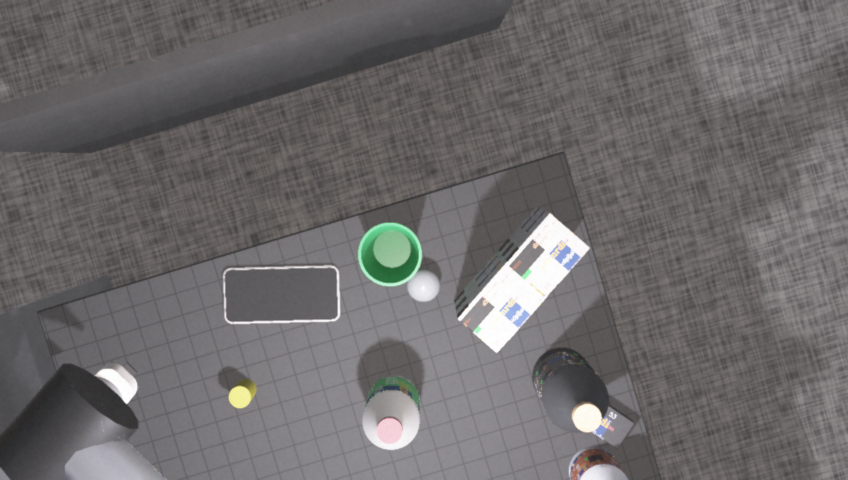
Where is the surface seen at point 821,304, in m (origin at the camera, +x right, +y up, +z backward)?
(0.686, -0.111, -2.506)

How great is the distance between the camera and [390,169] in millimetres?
2494

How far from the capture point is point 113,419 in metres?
1.449

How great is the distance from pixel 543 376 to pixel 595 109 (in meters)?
0.846

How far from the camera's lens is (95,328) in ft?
6.141

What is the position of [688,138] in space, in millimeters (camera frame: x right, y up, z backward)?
(454, 174, -2491)

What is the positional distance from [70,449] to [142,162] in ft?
3.665

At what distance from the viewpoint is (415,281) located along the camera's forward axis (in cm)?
182.8

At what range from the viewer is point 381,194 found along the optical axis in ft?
8.191

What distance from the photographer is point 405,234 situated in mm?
1834

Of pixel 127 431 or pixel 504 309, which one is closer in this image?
pixel 127 431

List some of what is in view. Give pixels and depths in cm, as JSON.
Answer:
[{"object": "ball", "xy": [423, 285], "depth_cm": 182.5}, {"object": "phone", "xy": [281, 294], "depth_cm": 186.1}]

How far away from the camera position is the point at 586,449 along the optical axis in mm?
1869

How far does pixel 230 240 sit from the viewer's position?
98.48 inches

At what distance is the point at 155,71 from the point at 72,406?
1.315 feet

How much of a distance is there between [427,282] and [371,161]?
70.0cm

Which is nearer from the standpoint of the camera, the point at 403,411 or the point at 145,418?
the point at 403,411
